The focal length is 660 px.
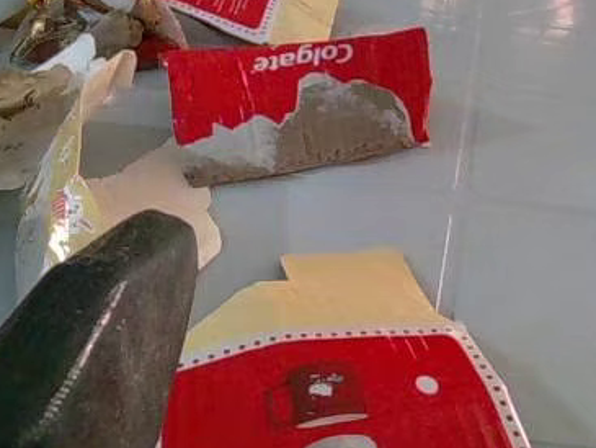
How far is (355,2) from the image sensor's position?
1.317ft

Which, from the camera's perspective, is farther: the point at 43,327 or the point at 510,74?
the point at 510,74

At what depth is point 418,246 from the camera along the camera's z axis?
8.03 inches

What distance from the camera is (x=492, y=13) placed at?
412 millimetres

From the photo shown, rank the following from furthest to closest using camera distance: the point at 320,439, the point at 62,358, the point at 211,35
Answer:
the point at 211,35 → the point at 320,439 → the point at 62,358

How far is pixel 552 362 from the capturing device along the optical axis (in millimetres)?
165

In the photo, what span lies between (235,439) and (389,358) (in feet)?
0.130

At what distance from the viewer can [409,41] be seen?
233mm

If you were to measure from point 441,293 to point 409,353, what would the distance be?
35 millimetres

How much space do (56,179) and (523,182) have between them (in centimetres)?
16.0

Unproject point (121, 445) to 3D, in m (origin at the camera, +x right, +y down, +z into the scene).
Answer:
(-0.019, 0.024, 0.074)

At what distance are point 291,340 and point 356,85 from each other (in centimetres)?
11.0

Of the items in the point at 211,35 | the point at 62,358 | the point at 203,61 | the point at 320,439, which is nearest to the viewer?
the point at 62,358

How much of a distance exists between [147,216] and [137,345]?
2.6 centimetres

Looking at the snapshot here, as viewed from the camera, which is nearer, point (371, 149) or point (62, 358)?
point (62, 358)

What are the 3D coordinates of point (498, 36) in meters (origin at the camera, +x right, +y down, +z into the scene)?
(0.117, -0.110, 0.374)

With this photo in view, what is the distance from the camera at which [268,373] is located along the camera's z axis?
150mm

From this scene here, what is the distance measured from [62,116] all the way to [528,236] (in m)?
0.152

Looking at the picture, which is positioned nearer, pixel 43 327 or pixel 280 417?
pixel 43 327

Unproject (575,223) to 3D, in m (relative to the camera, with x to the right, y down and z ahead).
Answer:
(0.095, 0.000, 0.220)

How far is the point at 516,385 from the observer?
0.158 meters

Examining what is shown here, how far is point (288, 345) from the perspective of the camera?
0.157 meters

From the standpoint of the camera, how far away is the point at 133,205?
21.0 centimetres
